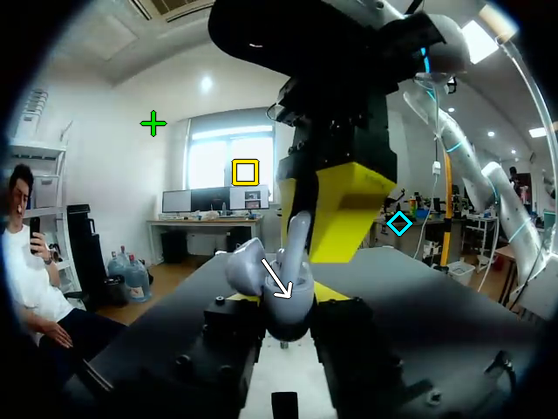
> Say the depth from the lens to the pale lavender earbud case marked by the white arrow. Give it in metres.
0.07 meters.
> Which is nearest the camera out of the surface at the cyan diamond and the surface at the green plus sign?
The surface at the cyan diamond.
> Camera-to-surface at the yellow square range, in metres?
2.97 meters.
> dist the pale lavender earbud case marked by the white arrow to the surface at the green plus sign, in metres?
3.33 meters.
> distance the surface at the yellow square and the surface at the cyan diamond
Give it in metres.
2.45 meters.
